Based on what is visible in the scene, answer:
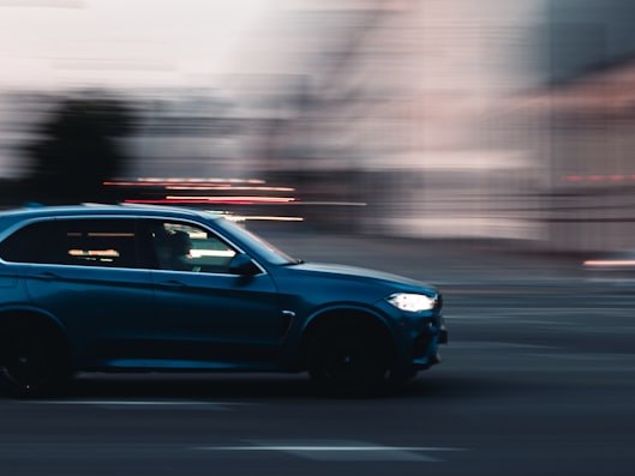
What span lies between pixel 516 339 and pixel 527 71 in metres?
41.2

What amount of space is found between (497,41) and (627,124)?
11.5 m

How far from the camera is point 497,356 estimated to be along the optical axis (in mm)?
15597

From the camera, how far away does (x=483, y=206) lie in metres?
66.7

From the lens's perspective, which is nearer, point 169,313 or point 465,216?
point 169,313

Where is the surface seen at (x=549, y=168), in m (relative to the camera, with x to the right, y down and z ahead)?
(7.90, -2.37, 54.80)

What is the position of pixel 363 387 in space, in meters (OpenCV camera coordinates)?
(0.33, 1.10, 11.66)

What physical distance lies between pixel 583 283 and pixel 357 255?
841 inches

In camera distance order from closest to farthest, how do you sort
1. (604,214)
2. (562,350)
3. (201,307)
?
(201,307) → (562,350) → (604,214)

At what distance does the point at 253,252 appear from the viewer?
38.8 ft

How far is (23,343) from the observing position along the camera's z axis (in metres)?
11.7

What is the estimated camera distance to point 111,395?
11962 millimetres

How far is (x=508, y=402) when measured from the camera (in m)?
11.8

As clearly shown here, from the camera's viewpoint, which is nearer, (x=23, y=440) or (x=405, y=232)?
(x=23, y=440)

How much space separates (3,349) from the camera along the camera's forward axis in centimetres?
1171

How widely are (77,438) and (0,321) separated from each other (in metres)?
2.13

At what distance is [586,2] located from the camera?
5475cm

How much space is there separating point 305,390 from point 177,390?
1.00 m

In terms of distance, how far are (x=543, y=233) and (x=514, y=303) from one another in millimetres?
28228

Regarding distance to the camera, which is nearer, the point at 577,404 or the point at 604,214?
the point at 577,404

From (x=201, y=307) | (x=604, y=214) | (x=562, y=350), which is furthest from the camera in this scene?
(x=604, y=214)

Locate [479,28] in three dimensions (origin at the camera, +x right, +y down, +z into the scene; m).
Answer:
(6.97, -9.04, 69.33)

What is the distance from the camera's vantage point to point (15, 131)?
2958 inches
